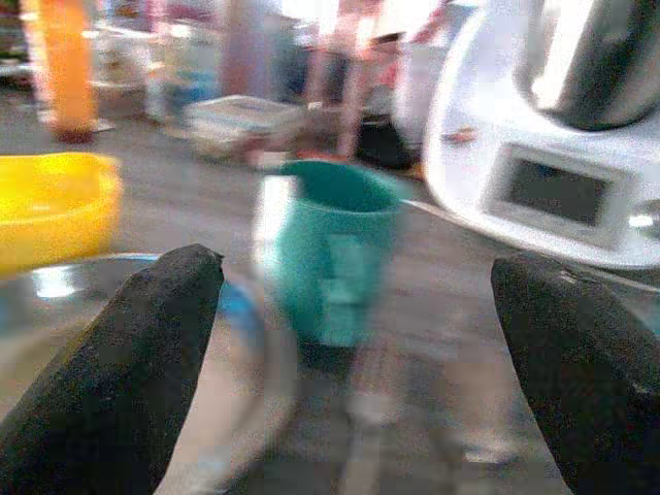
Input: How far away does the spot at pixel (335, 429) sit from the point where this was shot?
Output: approximately 7.9 in
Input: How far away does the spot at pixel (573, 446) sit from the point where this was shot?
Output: approximately 2.8 in
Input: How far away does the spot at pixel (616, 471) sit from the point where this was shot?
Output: approximately 2.4 in
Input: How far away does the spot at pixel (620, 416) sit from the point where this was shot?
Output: approximately 2.4 in
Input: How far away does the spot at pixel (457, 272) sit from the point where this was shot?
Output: approximately 14.6 in
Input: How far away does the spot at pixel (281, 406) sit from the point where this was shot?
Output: approximately 7.2 in
